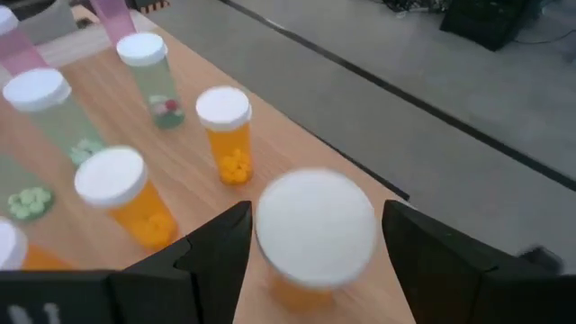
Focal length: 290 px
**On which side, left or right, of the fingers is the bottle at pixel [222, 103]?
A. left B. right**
A

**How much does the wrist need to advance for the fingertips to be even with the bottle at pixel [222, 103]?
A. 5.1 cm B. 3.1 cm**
A

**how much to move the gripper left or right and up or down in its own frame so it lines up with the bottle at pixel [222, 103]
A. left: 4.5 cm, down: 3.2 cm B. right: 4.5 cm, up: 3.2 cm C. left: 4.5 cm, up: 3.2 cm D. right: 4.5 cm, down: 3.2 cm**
C

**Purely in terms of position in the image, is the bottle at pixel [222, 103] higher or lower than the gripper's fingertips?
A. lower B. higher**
B

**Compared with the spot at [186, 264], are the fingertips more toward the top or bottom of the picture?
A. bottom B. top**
B

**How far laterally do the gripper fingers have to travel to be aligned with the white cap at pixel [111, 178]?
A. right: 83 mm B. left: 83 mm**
B

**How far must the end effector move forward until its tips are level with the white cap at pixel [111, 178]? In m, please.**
0.011 m.

